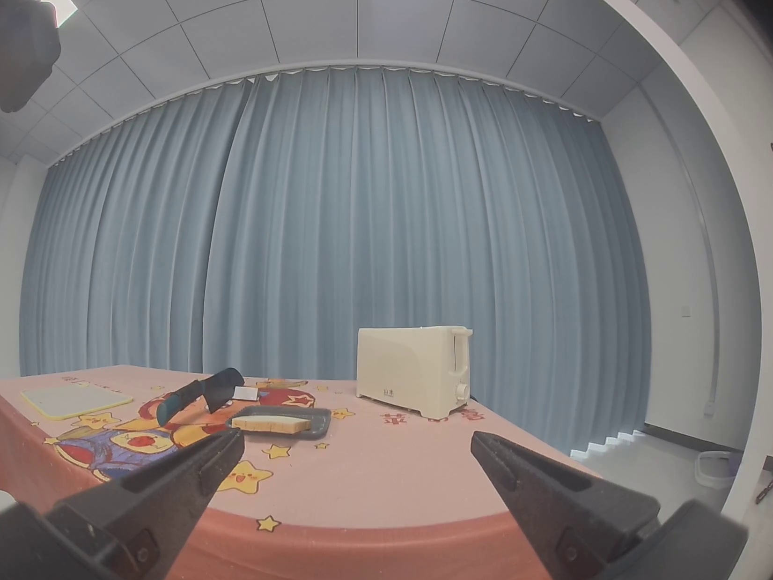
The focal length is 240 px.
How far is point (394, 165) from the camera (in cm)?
127.2
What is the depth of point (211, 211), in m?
1.249
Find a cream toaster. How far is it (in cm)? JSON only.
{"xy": [411, 368], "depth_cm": 42.7}
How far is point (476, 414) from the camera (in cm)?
39.3
